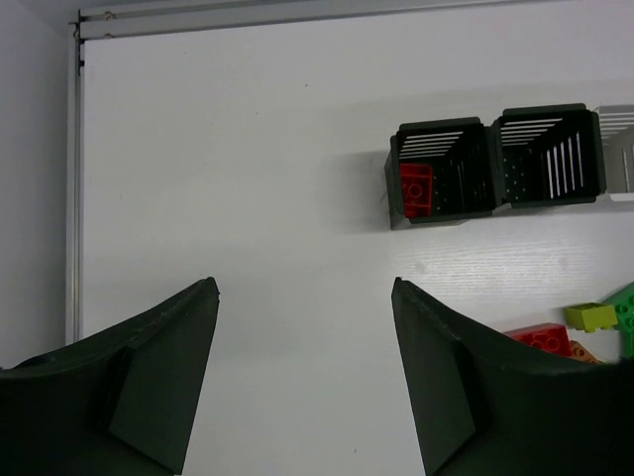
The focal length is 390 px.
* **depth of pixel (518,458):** 0.062 m.
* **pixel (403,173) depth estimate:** 0.402 m.
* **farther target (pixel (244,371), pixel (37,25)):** Pixel (37,25).
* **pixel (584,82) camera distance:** 0.429 m.
